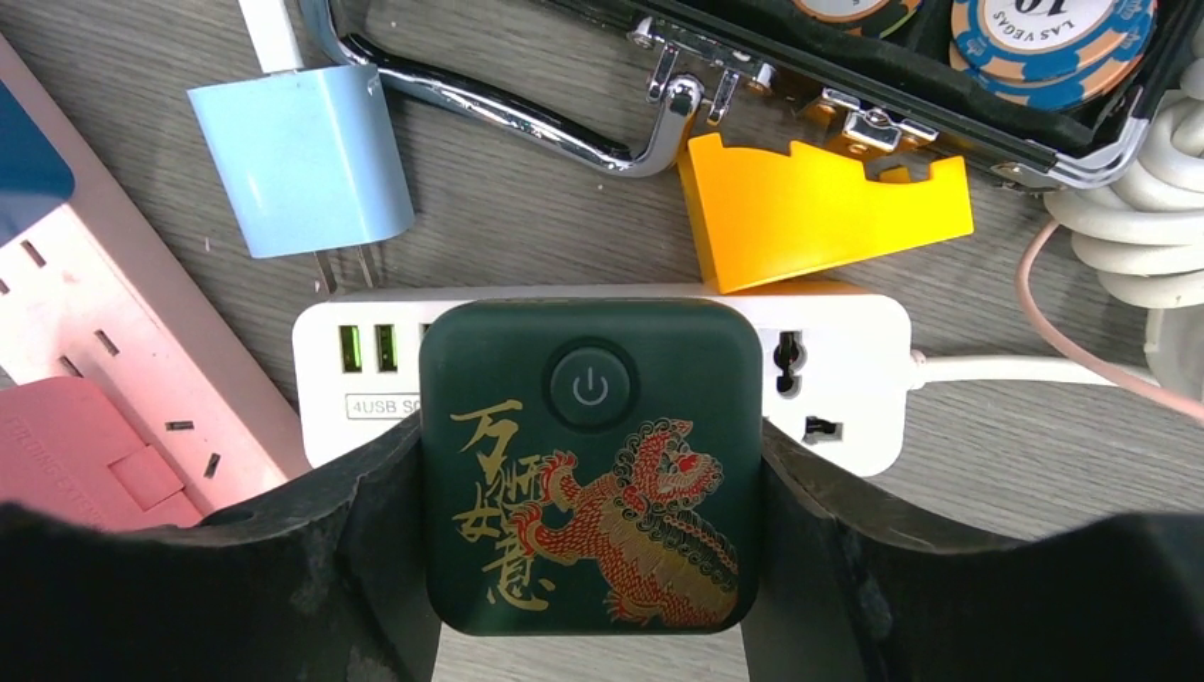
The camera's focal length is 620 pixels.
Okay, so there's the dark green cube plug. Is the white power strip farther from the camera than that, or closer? farther
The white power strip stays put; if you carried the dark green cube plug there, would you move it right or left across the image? right
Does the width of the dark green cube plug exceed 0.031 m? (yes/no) yes
